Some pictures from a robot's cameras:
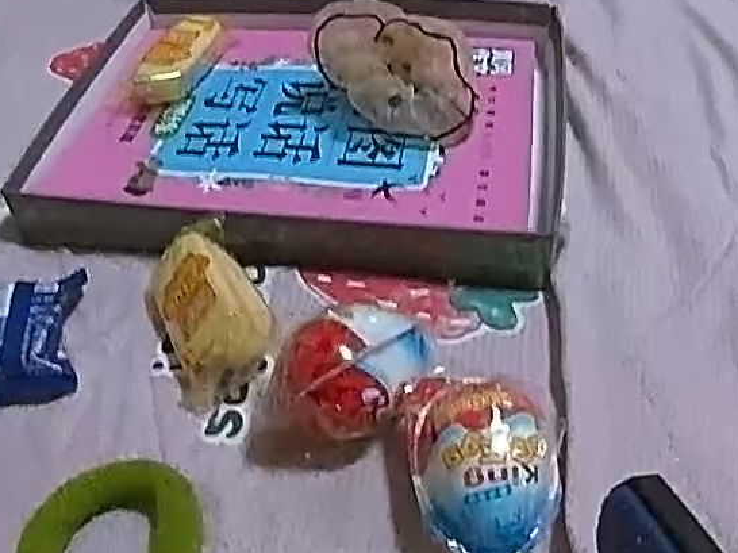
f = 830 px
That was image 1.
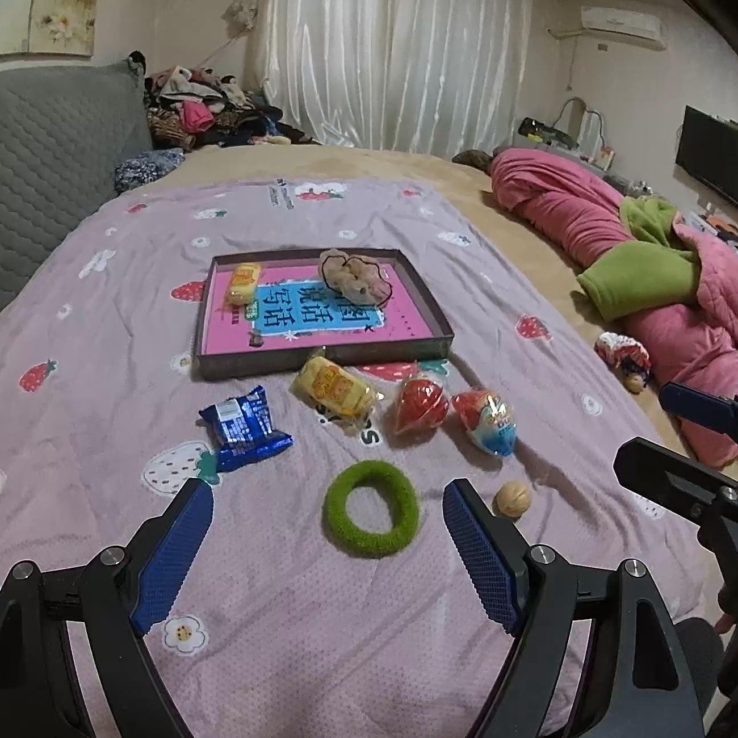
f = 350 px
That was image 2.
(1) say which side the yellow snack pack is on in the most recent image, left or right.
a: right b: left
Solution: b: left
